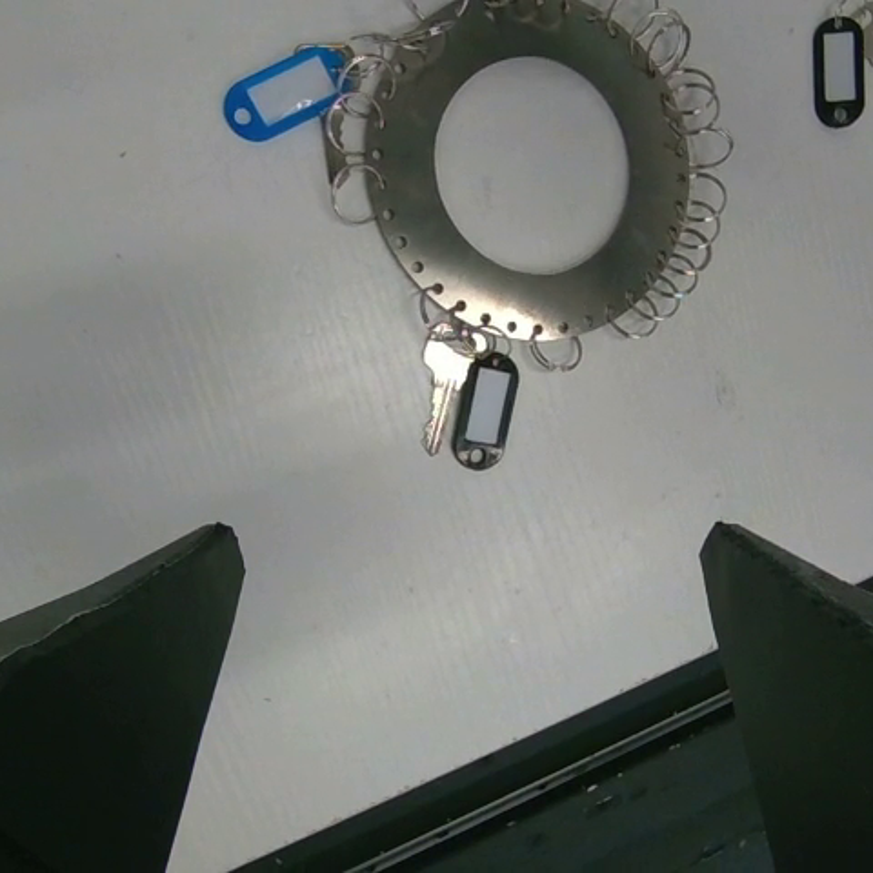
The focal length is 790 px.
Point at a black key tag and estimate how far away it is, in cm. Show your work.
Location: (481, 435)
Edge pixels: (473, 470), (496, 356)
Span in pixels = √((496 − 473)² + (470 − 356)²) = 116 px
Real span ≈ 4.8 cm
Distance = focal length × real span / span in pixels = 790 × 4.8 / 116 = 32.7 cm
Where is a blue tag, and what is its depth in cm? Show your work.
Location: (288, 91)
Edge pixels: (229, 124), (342, 66)
Span in pixels = √((342 − 229)² + (124 − 66)²) = 127 px
Real span ≈ 4.8 cm
Distance = focal length × real span / span in pixels = 790 × 4.8 / 127 = 29.9 cm
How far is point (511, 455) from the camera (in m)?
0.332
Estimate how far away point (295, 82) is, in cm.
29.1
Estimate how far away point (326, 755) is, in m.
0.321
